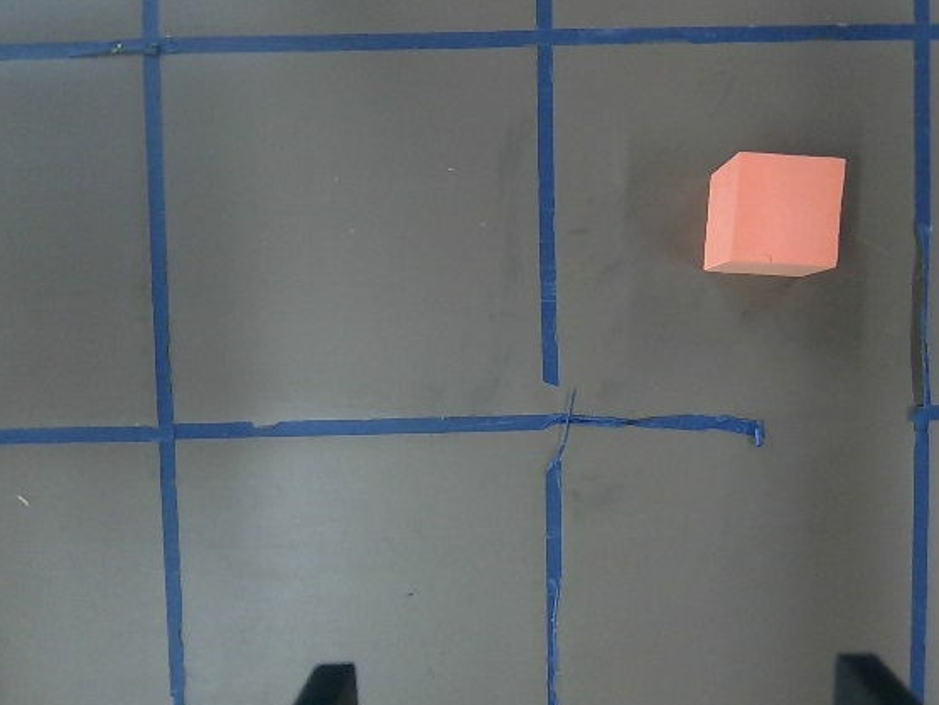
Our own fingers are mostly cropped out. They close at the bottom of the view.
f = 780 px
lateral and vertical fingertip move to the orange block: Right: 118 millimetres, up: 135 millimetres.
